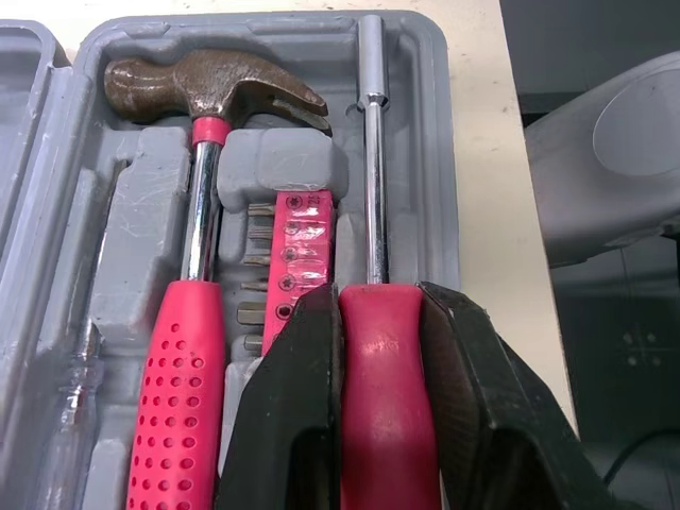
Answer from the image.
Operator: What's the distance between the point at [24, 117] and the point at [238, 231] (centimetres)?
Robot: Estimated: 7.9 centimetres.
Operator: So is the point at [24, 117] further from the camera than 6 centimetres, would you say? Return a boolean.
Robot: True
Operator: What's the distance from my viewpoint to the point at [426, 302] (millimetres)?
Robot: About 86 millimetres.
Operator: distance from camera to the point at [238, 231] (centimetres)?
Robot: The point at [238, 231] sits about 12.2 centimetres away.
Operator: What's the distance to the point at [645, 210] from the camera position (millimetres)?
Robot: Close to 214 millimetres.
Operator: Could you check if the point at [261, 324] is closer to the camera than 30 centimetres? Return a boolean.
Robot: True
